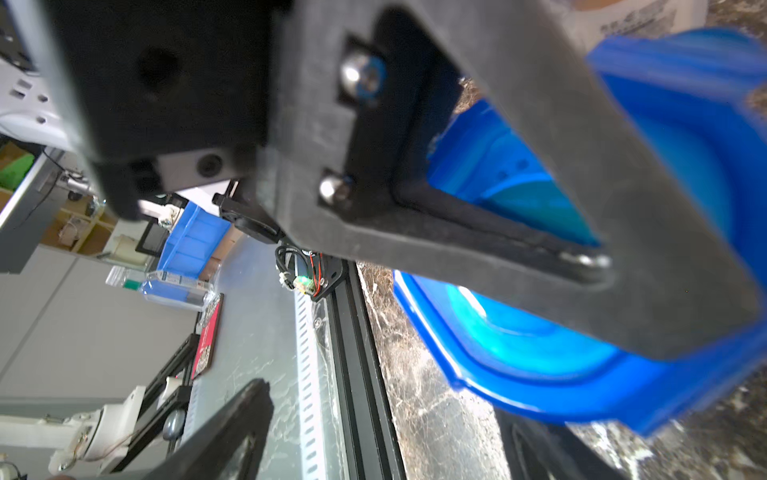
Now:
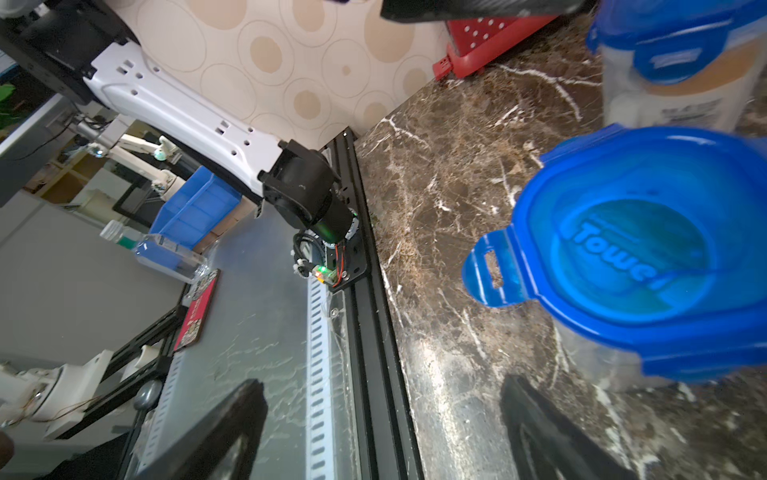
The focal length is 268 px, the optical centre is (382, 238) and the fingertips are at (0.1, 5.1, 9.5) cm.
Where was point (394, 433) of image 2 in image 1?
[378, 445]
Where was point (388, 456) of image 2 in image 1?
[375, 469]
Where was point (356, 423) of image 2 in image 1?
[344, 436]
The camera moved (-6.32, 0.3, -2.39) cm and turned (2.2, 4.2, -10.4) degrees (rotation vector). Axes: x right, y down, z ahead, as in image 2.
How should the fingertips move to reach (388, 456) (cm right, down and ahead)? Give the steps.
Match in image 1: (375, 469)
Lens distortion: small
With the camera's turn undone = (375, 469) rotated by (-2.2, -4.2, 10.4) degrees = (310, 483)
Shift in x = 310 - 388 = -78 px
Pixels from centre = 310 - 382 = -72 px
Depth = (focal length * move right - pixels from centre * move ahead) / shift = (268 * (-6.32) - (-72) * (-2.39)) / (-78) = (-1693.76 - 172.08) / (-78) = -1865.84 / (-78) = 23.9 cm
Right of the camera ~ 0.6 cm
Down from the camera ~ 18.2 cm
From the fingertips = (right, down, depth) - fingertips = (0.6, 18.2, 23.9) - (0.1, 5.1, 9.5) = (0.5, 13.1, 14.4) cm
Between the fingers? no
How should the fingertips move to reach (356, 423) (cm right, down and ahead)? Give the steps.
Match in image 1: (344, 436)
Lens distortion: small
With the camera's turn undone = (344, 436) rotated by (-2.2, -4.2, 10.4) degrees = (284, 444)
Shift in x = 284 - 356 = -72 px
Pixels from centre = 284 - 382 = -98 px
Depth = (focal length * move right - pixels from centre * move ahead) / shift = (268 * (-6.32) - (-98) * (-2.39)) / (-72) = (-1693.76 - 234.22) / (-72) = -1927.98 / (-72) = 26.8 cm
Right of the camera ~ -2.5 cm
Down from the camera ~ 17.2 cm
From the fingertips = (right, down, depth) - fingertips = (-2.5, 17.2, 26.8) - (0.1, 5.1, 9.5) = (-2.6, 12.1, 17.3) cm
Between the fingers? no
